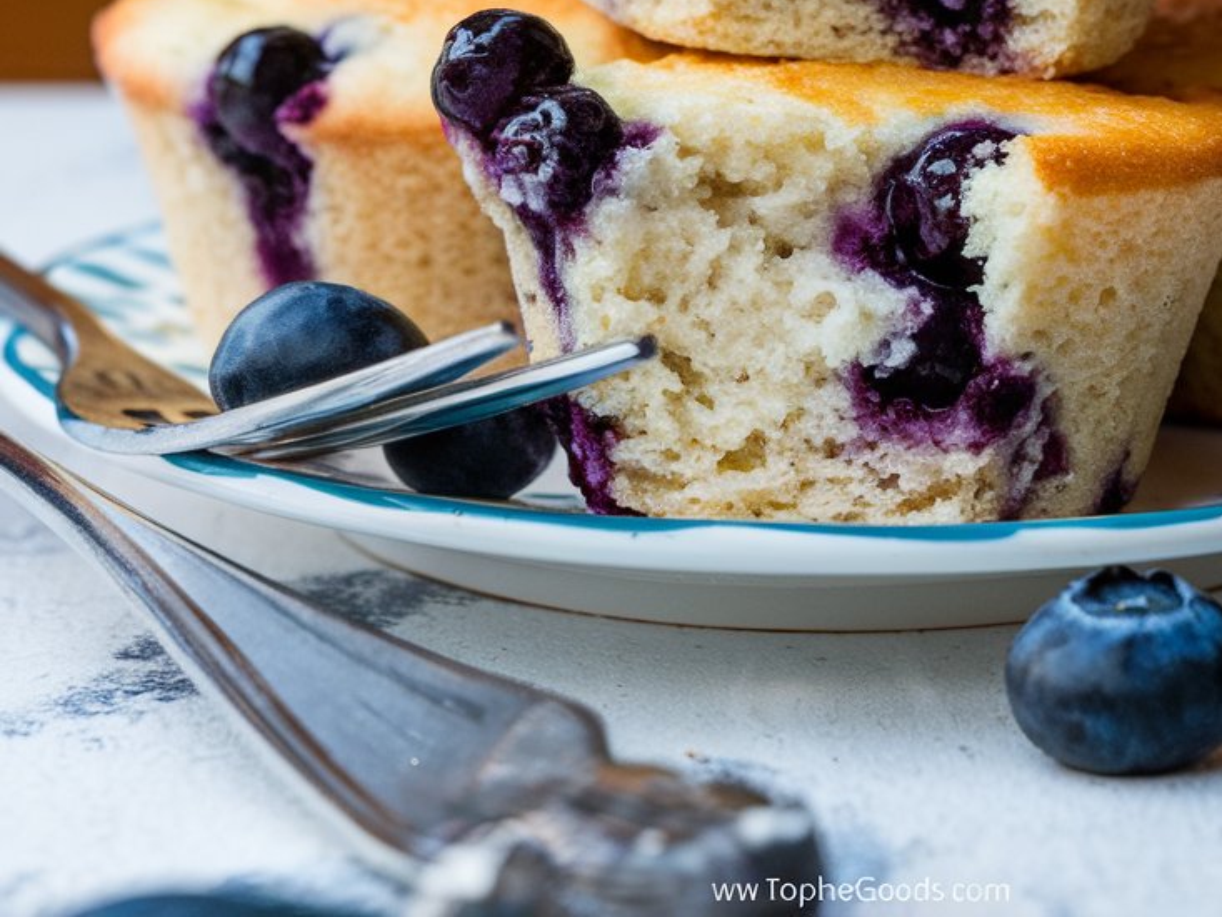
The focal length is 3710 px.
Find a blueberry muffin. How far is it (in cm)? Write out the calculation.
Position in the image: (851, 272)
Edge pixels: (489, 210), (1192, 314)
Size in the image = √((1192 - 489)² + (314 - 210)²) = 711 px
Physical size ≈ 5.8 cm
Distance = focal length × physical size / size in the image = 3710 × 5.8 / 711 = 30.3 cm
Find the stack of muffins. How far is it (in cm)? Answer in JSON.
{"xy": [872, 50], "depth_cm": 33.5}
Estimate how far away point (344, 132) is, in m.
0.34
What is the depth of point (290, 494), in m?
0.29
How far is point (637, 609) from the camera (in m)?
0.29
